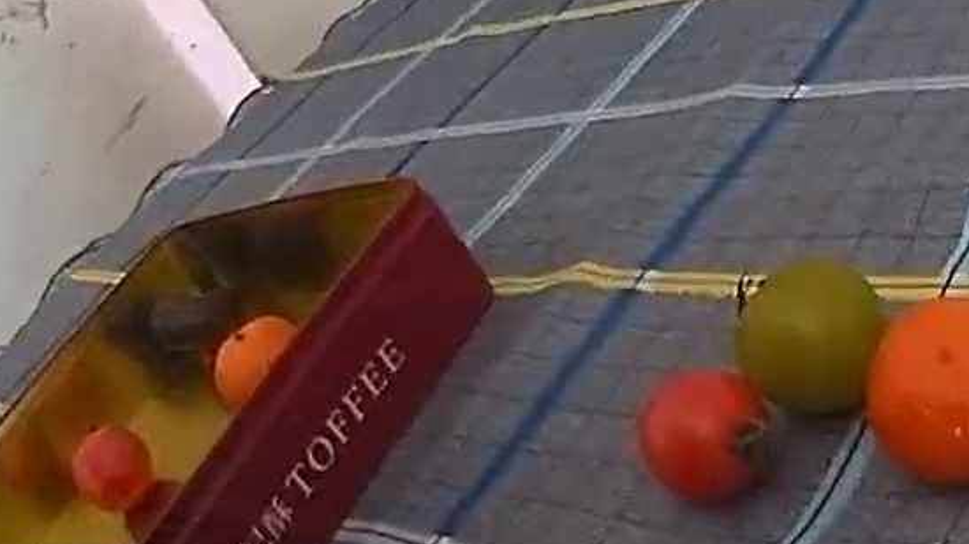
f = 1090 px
In a left-right mirrored copy of the photo, which side of the red tomato @ 709,423 is the orange @ 964,384 on, right or left? Answer: left
The orange @ 964,384 would fall on which page of a book spread, right or left, if the image is printed as-is? Answer: right
Should the operator aim the camera further right or left to push the green tomato @ 807,328 out of the frame sooner? Answer: left
